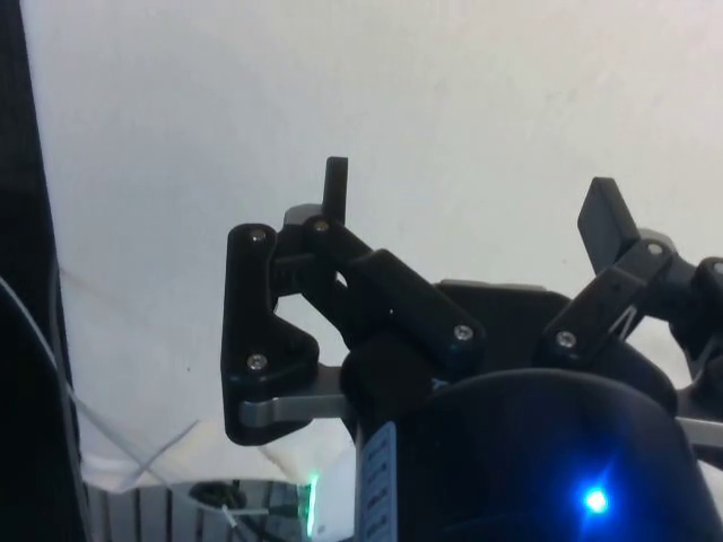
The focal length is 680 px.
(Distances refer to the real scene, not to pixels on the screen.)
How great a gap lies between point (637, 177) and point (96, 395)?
1.875ft

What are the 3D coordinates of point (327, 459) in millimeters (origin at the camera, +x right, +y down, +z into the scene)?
(-42, 202, 787)

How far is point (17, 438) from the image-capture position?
30.52 inches

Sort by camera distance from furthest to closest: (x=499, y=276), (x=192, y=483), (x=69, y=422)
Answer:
1. (x=192, y=483)
2. (x=69, y=422)
3. (x=499, y=276)

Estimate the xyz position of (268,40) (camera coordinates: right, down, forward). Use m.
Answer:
(-0.068, -0.175, 0.497)

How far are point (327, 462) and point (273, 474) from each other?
0.068 meters

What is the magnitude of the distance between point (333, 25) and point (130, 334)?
14.41 inches

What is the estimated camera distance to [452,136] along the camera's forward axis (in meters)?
0.538

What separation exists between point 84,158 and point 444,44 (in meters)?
0.300

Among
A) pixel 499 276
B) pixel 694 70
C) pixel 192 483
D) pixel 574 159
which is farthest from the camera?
pixel 192 483

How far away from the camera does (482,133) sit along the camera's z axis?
53.7cm

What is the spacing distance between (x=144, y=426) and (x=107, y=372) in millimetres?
86

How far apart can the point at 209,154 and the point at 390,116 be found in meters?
0.149

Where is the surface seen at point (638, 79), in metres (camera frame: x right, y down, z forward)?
(0.201, -0.149, 0.506)

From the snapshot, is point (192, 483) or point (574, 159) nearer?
point (574, 159)

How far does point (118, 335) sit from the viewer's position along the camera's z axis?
68.1 cm

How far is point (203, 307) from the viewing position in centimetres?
65.6

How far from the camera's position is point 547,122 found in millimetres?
529

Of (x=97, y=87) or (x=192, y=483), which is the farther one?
(x=192, y=483)

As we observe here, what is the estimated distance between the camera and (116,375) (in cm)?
71.4

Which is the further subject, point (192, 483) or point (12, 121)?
point (192, 483)

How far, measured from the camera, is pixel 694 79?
50.5cm

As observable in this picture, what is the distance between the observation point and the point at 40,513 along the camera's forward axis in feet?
2.817
